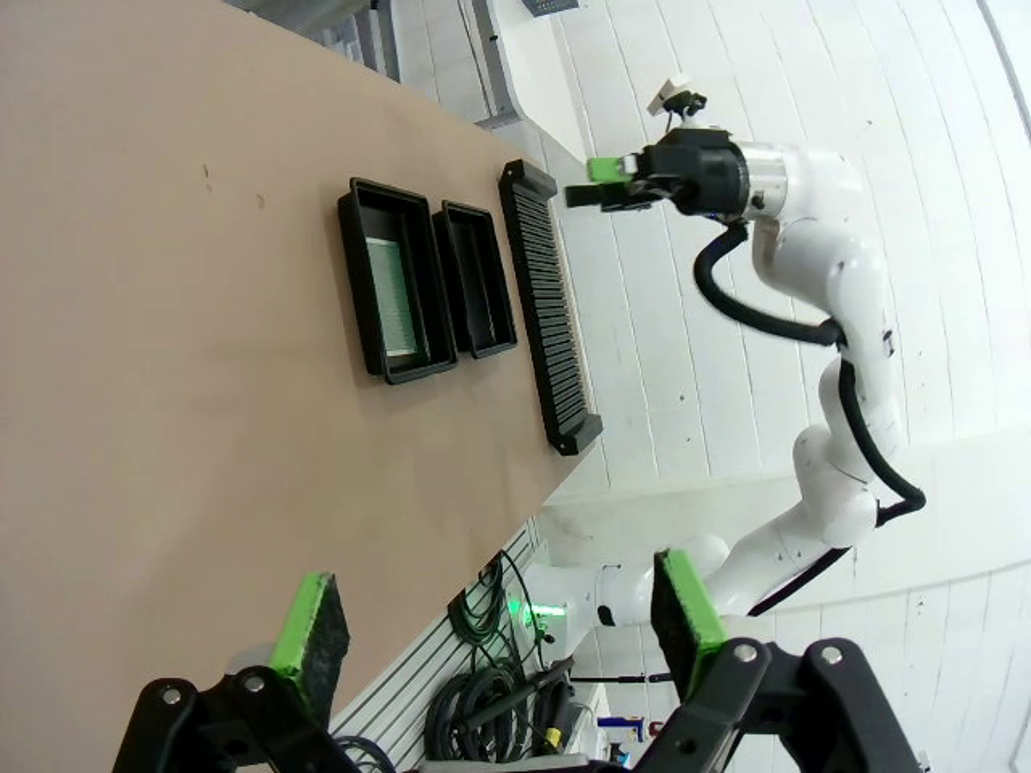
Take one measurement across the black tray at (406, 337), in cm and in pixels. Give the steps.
Physical size ≈ 18.9 cm
Opposite edges: (378, 184), (415, 379)
Size in the image = √((415 − 378)² + (379 − 184)²) = 198 px
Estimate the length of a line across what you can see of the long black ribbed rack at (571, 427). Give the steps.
Physical size ≈ 46.4 cm
Opposite edges: (522, 161), (578, 452)
Size in the image = √((578 − 522)² + (452 − 161)²) = 296 px
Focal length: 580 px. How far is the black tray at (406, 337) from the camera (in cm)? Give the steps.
Distance = focal length × physical size / size in the image = 580 × 18.9 / 198 = 55.4 cm
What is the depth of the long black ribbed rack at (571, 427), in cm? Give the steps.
Distance = focal length × physical size / size in the image = 580 × 46.4 / 296 = 90.9 cm
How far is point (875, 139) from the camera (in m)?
1.58
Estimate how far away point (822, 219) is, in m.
0.54
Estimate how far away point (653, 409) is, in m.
2.07
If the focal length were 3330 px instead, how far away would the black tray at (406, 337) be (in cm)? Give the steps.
Distance = focal length × physical size / size in the image = 3330 × 18.9 / 198 = 317.9 cm
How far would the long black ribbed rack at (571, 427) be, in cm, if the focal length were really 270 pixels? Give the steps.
Distance = focal length × physical size / size in the image = 270 × 46.4 / 296 = 42.3 cm
